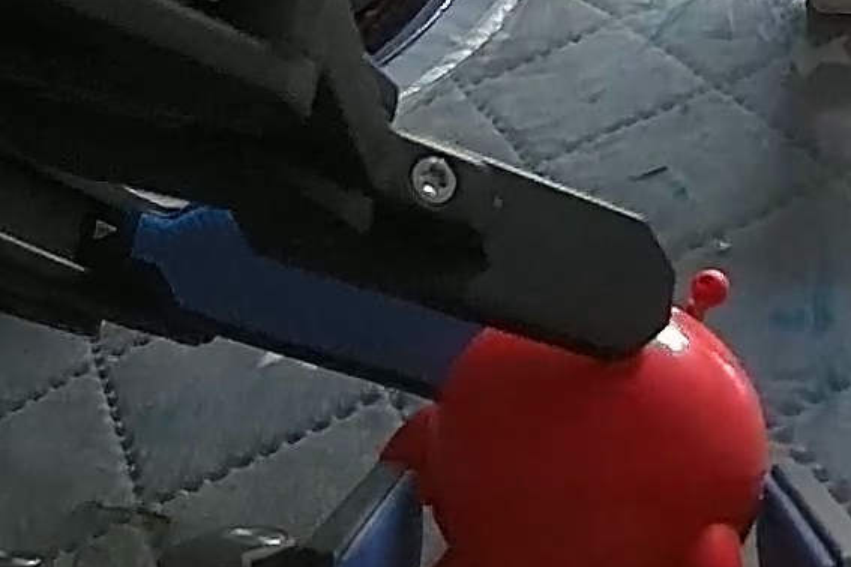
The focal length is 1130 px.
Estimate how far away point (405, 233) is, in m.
0.121
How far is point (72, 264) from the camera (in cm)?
15.2
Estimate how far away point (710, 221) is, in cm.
24.6
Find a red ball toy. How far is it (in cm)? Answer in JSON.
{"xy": [592, 495], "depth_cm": 12.4}
